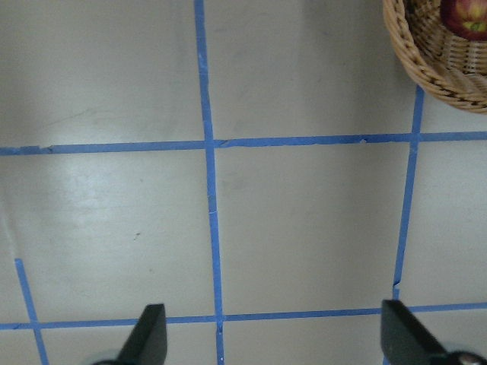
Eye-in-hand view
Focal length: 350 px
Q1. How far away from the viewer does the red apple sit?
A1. ~34 cm.

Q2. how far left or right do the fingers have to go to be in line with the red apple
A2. Right by 20 cm.

